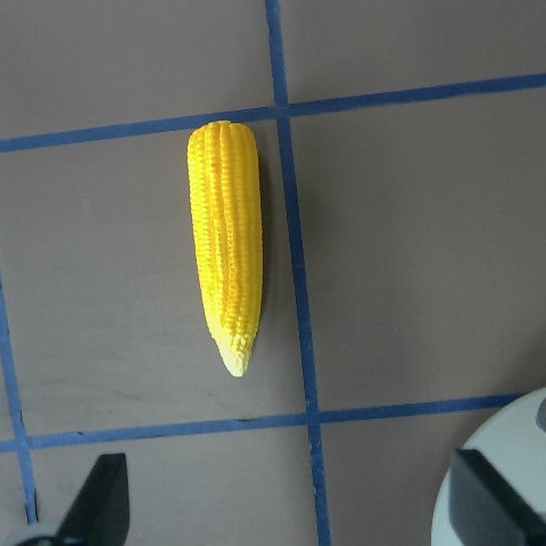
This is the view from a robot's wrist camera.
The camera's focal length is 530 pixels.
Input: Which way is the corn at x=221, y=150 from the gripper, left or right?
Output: Compared with the jaws, the corn at x=221, y=150 is off to the left.
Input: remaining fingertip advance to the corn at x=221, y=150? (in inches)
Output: Only counting the approach direction, the corn at x=221, y=150 is forward of the fingertip plane by 8.4 in.
